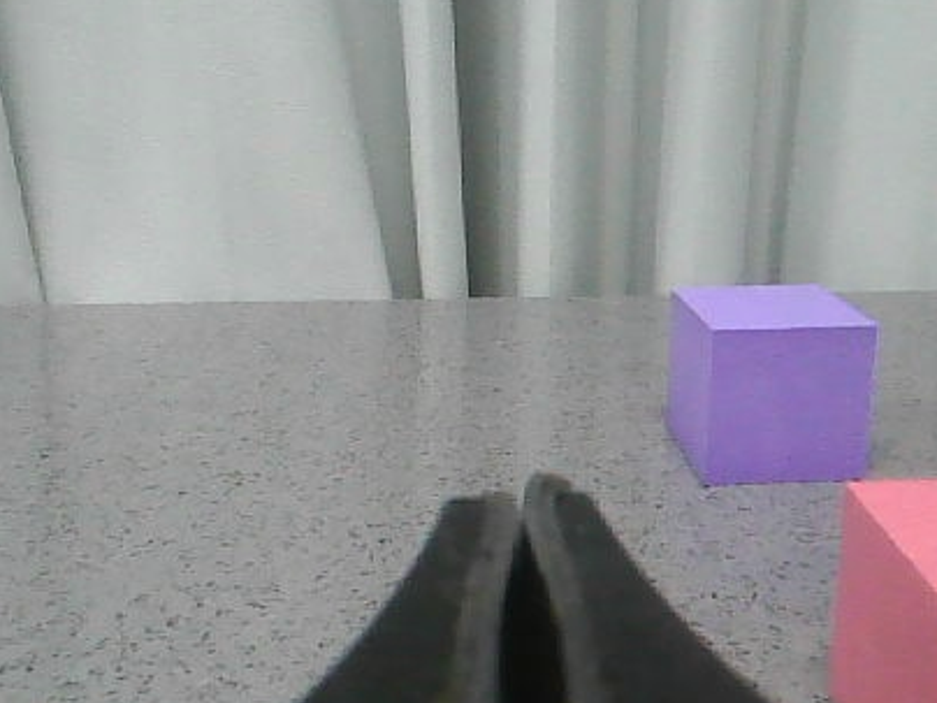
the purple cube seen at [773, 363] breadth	7.9 centimeters
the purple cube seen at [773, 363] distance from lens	40.5 centimeters
